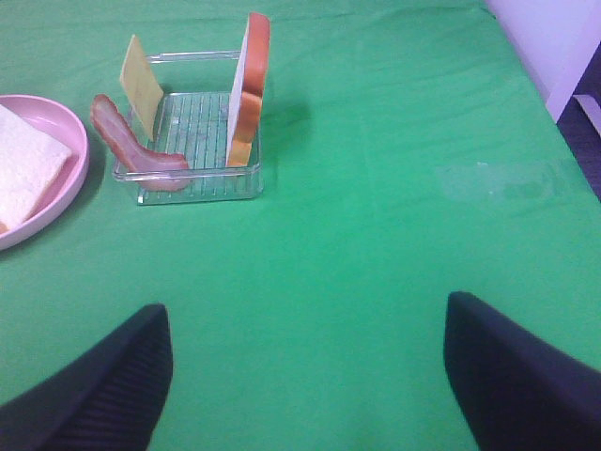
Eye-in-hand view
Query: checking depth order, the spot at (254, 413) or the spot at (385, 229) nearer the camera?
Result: the spot at (254, 413)
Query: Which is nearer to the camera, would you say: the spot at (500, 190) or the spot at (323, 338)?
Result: the spot at (323, 338)
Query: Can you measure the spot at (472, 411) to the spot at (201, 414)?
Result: 0.272 m
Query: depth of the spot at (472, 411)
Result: 0.106 m
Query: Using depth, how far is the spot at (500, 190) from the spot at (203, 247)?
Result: 0.292 m
